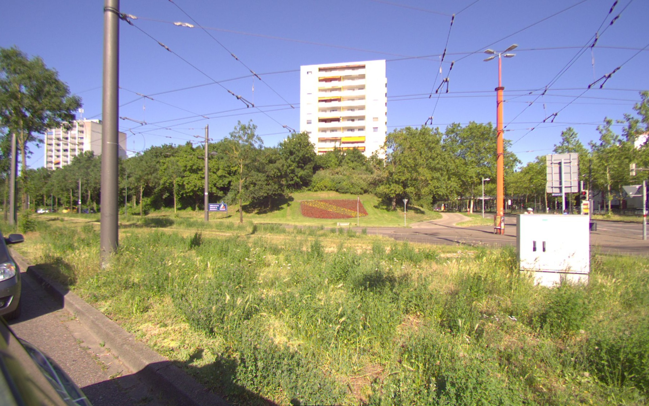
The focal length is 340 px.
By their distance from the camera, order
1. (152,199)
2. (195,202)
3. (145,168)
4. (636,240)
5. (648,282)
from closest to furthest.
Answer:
(648,282) < (636,240) < (145,168) < (195,202) < (152,199)

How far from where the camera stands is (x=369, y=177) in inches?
2186

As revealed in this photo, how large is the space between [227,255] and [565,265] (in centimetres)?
702

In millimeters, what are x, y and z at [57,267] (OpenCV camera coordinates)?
(-5079, 1229, 6545)

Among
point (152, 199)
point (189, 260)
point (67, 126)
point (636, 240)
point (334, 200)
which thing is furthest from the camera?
point (152, 199)

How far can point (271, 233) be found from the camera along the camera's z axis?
19.3 metres

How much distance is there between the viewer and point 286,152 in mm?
52183

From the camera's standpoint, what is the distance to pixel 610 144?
4417cm

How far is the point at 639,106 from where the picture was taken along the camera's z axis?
3670 centimetres

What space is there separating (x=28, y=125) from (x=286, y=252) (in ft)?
49.8

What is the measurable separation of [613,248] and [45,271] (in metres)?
14.0

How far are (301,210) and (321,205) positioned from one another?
3.21 meters

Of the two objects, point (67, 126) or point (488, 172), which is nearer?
point (67, 126)

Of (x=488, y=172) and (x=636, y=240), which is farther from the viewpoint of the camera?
(x=488, y=172)

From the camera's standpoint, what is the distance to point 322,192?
179 ft

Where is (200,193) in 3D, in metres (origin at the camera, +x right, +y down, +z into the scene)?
(-18.50, -1.30, 52.32)

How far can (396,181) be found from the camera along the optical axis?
150ft

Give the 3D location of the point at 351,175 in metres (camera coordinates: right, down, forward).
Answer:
(5.14, -4.19, 54.94)

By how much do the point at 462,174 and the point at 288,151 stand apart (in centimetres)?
3773

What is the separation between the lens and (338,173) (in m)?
56.3

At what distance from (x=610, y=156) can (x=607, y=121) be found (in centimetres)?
461

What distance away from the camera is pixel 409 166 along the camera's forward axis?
44.0 metres

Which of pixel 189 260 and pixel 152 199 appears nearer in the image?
pixel 189 260
